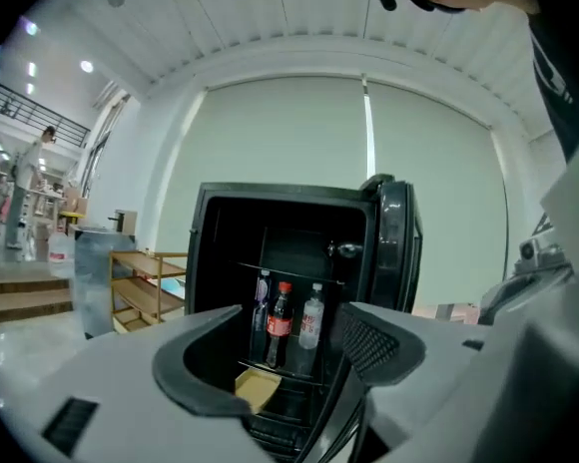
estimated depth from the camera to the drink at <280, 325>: 41.7 cm
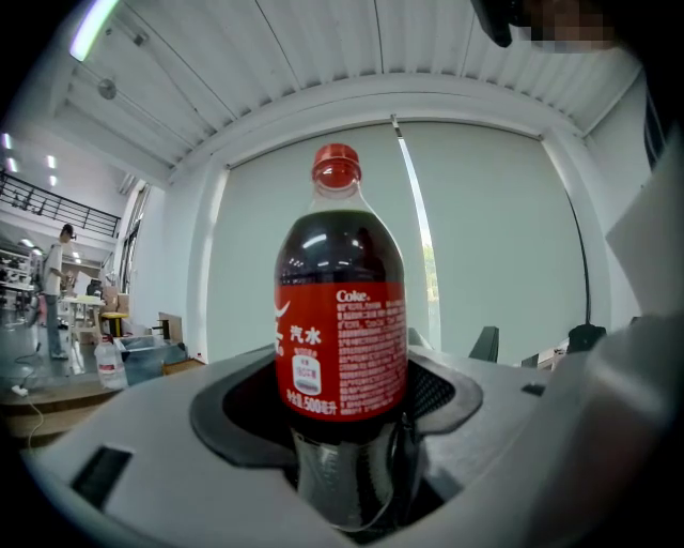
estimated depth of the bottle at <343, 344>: 7.2 cm
